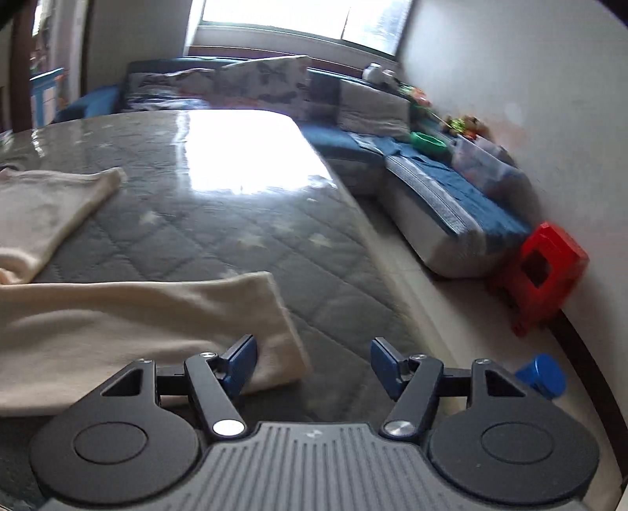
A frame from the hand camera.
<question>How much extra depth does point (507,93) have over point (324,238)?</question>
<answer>about 110.5 centimeters</answer>
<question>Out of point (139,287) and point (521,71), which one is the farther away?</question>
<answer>point (521,71)</answer>
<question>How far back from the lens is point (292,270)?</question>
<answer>about 24.1 centimeters</answer>
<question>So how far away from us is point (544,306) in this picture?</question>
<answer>about 110.4 centimeters</answer>
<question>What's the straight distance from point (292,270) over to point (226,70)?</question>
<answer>about 185.3 centimeters</answer>
